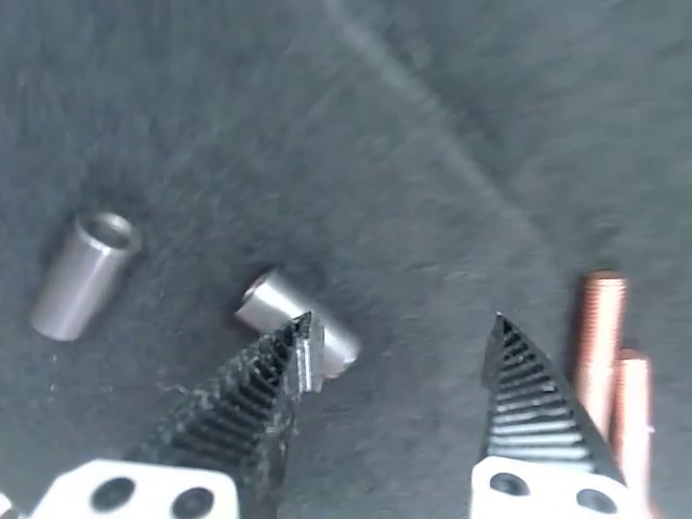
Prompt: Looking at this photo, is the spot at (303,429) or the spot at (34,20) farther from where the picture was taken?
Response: The spot at (303,429)

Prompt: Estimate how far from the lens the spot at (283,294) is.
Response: 162 mm

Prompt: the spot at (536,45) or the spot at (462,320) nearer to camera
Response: The spot at (536,45)

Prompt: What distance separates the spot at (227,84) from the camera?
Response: 148 mm

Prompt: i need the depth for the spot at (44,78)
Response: 149 mm

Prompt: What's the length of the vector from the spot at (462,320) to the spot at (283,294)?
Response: 63 mm

